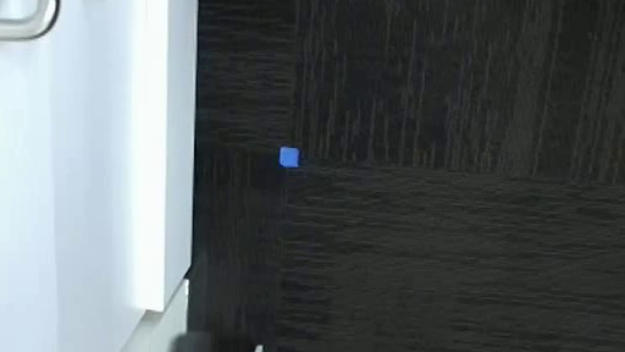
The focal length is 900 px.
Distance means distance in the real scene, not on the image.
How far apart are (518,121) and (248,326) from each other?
16.71 inches

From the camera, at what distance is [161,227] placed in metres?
0.861

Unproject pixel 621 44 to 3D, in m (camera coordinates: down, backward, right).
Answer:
(-0.146, -1.046, 0.350)

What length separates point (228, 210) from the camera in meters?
1.119

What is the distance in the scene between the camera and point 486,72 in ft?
3.489

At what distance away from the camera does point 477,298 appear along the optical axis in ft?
3.690

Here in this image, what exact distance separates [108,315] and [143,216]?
0.133 meters

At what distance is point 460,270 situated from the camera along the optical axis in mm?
1118

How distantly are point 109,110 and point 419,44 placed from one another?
47.3 cm

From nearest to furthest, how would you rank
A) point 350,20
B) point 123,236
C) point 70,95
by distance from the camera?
point 70,95 → point 123,236 → point 350,20

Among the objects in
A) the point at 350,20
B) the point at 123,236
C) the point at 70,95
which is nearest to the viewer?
the point at 70,95

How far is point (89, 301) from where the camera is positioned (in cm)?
67.0

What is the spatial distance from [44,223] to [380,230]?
74.1 centimetres

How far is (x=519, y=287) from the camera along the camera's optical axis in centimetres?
111.8

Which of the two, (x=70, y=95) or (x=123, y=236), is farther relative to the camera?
(x=123, y=236)

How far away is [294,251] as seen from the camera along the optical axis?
1.127 meters

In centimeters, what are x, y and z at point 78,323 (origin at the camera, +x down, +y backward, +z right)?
(10.7, -64.1, -17.0)

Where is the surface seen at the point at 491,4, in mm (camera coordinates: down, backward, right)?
(-191, -1047, 201)

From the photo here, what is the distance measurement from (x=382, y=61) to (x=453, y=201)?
18.9 cm

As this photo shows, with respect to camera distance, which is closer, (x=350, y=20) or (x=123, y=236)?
(x=123, y=236)

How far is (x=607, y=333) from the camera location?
1.122 metres

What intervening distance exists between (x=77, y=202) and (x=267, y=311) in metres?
0.557
